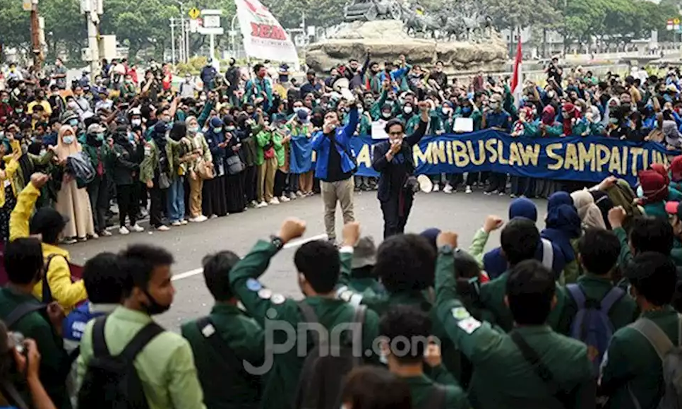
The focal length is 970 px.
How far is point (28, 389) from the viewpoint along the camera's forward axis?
4.22m

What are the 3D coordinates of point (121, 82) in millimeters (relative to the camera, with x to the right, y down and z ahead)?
(-6726, -3735, 29544)

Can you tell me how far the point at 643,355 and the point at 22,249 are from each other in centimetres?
313

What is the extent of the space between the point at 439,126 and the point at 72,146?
7.67 m

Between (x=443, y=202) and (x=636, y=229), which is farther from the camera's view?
(x=443, y=202)

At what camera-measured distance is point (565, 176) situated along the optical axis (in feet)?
55.5

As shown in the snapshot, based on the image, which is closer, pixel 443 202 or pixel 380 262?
pixel 380 262

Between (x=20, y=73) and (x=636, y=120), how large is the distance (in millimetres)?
22918

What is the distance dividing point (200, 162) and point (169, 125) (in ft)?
2.51

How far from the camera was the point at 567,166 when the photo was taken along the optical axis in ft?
55.3

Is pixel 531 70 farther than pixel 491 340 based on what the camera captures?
Yes

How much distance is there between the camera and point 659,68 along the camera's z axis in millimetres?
60357

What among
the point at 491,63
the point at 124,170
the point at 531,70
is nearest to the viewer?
the point at 124,170

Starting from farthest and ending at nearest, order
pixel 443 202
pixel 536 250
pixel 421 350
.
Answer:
pixel 443 202 > pixel 536 250 > pixel 421 350

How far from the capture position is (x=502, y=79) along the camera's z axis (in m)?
33.5

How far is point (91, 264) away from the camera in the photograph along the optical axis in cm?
470

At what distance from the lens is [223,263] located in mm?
4763

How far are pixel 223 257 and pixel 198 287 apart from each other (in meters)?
6.30

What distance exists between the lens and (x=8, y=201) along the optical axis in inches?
519

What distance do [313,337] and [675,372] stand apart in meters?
1.67

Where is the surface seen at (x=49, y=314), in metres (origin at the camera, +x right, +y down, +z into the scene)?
(-1.45, 0.55, 4.83)

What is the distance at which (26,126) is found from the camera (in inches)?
591

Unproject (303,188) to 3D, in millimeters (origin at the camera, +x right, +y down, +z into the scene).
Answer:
(-702, -289, 18051)
